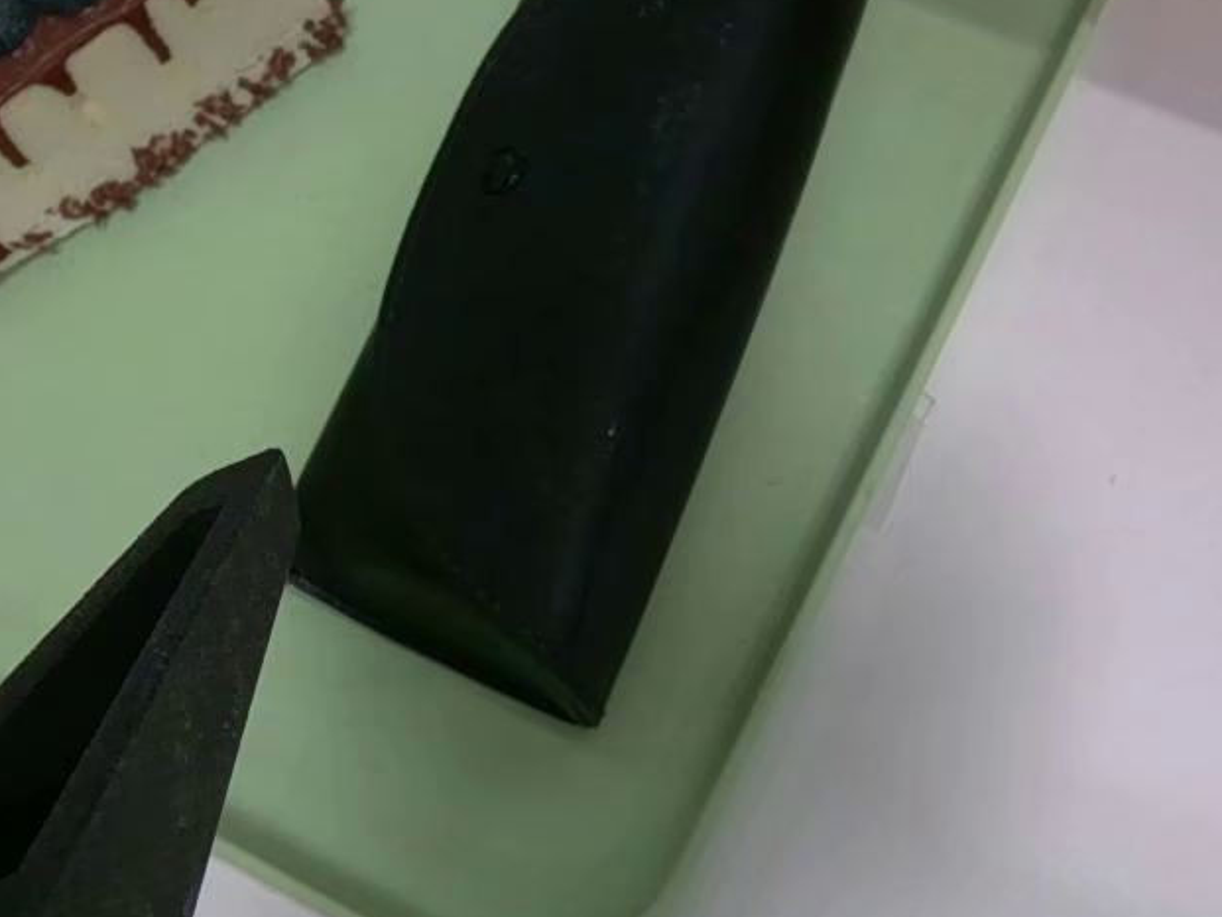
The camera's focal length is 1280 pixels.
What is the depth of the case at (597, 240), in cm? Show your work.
Real size ≈ 6.8 cm
Edges: (427, 173), (760, 305)
Size in pixels = √((760 - 427)² + (305 - 173)²) = 358 px
Distance = focal length · real size / size in pixels = 1280 · 6.8 / 358 = 24.3 cm
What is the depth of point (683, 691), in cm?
24.1
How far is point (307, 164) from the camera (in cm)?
27.7
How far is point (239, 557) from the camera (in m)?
0.10
